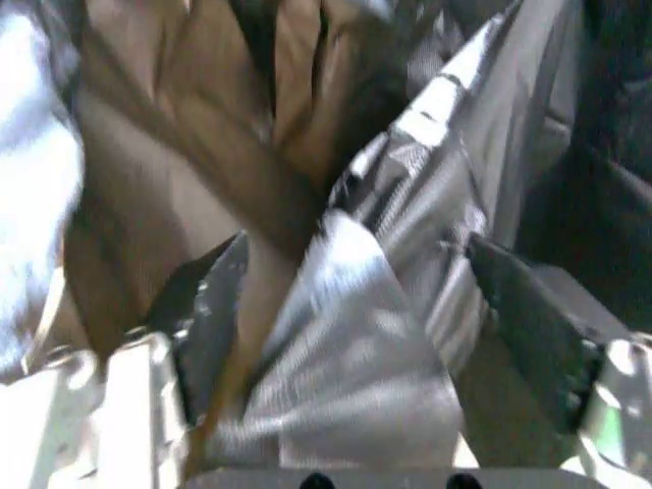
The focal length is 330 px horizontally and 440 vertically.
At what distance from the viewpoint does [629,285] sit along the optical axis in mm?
225

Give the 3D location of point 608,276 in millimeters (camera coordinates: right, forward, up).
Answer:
(207, 234, -16)

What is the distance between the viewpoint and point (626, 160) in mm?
220

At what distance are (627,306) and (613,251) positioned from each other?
0.097 ft

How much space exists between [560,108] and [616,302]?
11.1 cm

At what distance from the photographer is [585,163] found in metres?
0.238

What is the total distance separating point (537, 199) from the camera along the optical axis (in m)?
0.258

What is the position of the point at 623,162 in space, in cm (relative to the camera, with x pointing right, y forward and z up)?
(20.7, 22.1, 4.3)

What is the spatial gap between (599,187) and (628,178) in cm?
1.6

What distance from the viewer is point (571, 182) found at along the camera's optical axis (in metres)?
0.246

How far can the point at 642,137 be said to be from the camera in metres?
0.211

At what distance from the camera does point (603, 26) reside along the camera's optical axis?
21.5cm

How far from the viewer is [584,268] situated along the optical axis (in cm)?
24.4

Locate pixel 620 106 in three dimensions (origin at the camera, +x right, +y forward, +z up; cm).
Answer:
(20.2, 21.8, 7.0)

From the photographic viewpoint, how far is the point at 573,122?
0.237 m

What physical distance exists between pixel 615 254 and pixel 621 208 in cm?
2.4
